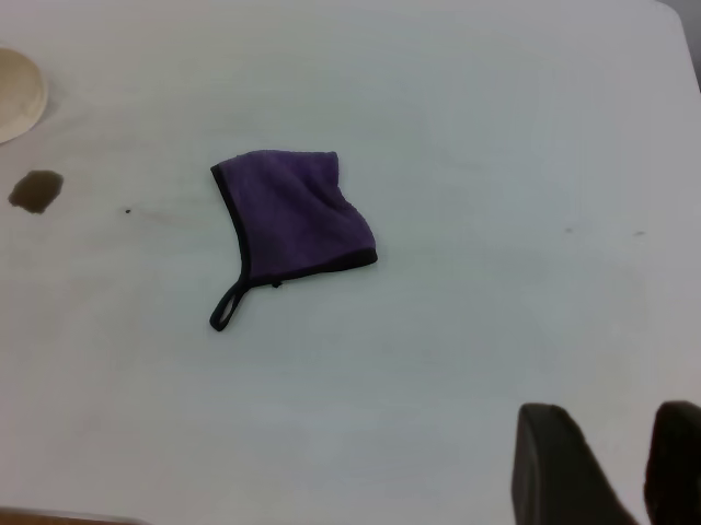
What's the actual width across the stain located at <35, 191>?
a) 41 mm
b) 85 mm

a

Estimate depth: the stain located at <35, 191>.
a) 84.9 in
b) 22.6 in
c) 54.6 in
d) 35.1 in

b

